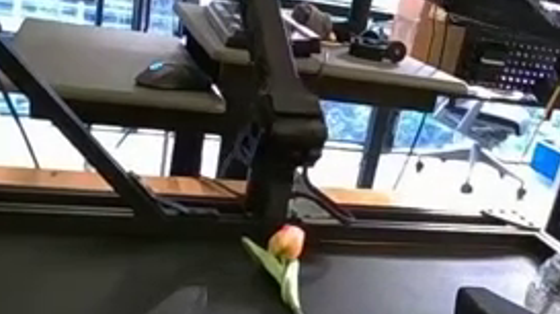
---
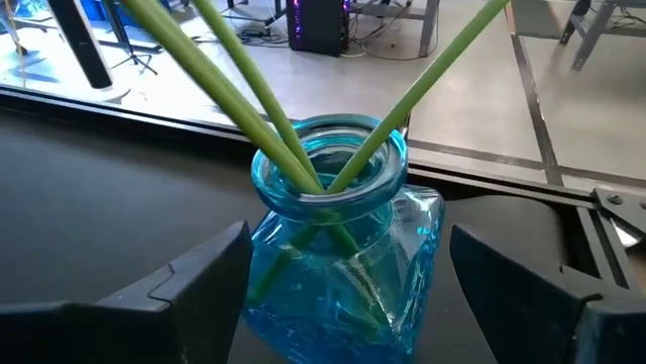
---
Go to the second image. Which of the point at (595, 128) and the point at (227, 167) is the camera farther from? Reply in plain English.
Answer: The farther one is the point at (595, 128).
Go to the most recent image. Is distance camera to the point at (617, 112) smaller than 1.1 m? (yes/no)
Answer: no
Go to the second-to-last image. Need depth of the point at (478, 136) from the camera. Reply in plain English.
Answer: That's 4.04 m.
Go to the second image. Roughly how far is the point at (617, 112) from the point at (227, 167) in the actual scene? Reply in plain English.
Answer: It comes to 2.82 m.
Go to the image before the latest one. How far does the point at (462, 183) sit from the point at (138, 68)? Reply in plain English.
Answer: Roughly 2.87 m in a straight line.
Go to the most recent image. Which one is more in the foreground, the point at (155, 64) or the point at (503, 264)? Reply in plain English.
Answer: The point at (503, 264).
